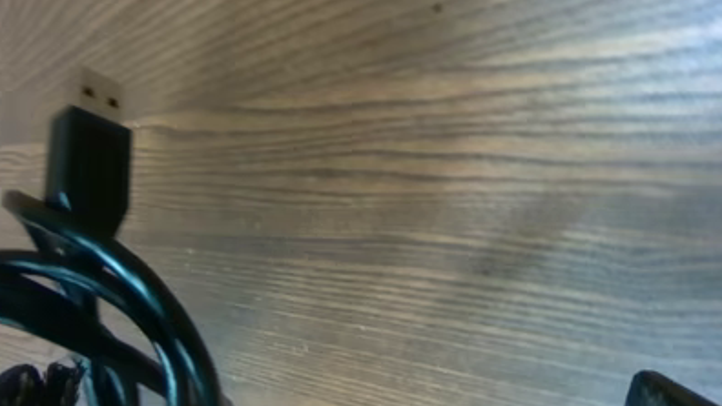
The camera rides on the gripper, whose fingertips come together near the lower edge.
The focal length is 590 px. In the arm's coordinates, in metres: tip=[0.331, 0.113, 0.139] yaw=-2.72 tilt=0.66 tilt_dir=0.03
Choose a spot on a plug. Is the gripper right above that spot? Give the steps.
Plug: at (90, 142)
Going straight down, the gripper lands at: (589, 218)
Error right in the picture ≈ -0.070 m
Error up in the picture ≈ 0.036 m
Picture right, in the arm's axes = (cos(yaw), sin(yaw)) = (cos(-2.72), sin(-2.72)) = (-0.912, -0.409)
Picture up, in the arm's axes = (-sin(yaw), cos(yaw)) = (0.409, -0.912)
Move = error right * picture right + error up * picture up = -0.070 * (-0.912, -0.409) + 0.036 * (0.409, -0.912) = (0.079, -0.004) m
Goal = tip + move = (0.331, 0.113) + (0.079, -0.004) = (0.410, 0.109) m
Length of the move = sqrt(0.079^2 + (-0.004)^2) = 0.079 m
Lined up (within 0.02 m)? 0.079 >= 0.02, so no
